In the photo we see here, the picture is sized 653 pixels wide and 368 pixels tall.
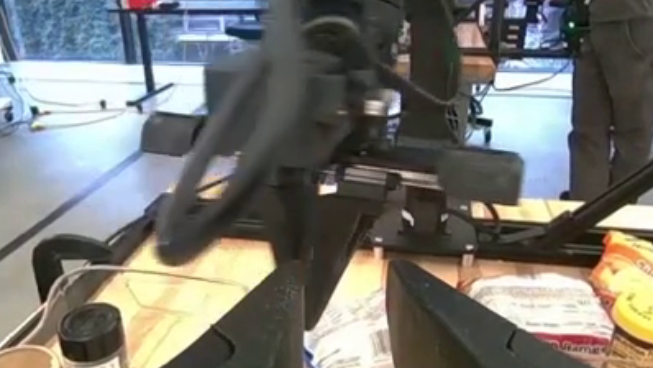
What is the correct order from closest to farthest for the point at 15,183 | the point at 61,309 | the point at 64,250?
the point at 61,309
the point at 64,250
the point at 15,183

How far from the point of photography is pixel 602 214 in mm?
611

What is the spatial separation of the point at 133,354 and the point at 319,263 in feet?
1.086

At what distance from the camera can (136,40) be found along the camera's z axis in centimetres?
495.1

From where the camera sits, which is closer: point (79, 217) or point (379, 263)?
point (379, 263)

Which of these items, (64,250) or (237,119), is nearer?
(237,119)

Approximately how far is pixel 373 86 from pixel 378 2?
4.1 centimetres

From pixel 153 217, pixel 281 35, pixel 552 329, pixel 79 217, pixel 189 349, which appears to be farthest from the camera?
pixel 79 217

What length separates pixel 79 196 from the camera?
2875mm

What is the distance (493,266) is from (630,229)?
0.207 m

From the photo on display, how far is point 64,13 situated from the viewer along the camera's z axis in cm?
487.2

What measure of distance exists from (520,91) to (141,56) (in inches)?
130.65

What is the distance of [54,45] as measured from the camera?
4994 mm

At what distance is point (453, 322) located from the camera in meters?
0.077

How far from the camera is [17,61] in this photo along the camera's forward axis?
16.502ft

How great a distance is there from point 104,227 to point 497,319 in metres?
2.711

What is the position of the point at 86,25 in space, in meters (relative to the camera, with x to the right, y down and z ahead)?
(-2.268, -1.490, 4.908)

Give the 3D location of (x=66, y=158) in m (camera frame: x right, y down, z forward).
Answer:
(-1.714, -0.167, 3.416)

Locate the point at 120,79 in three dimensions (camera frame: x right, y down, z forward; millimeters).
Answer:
(-1979, -998, 5018)

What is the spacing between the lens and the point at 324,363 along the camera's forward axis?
0.437 metres

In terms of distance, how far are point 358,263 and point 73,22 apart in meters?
5.161

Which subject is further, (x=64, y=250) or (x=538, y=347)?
(x=64, y=250)

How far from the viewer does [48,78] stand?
5033 mm
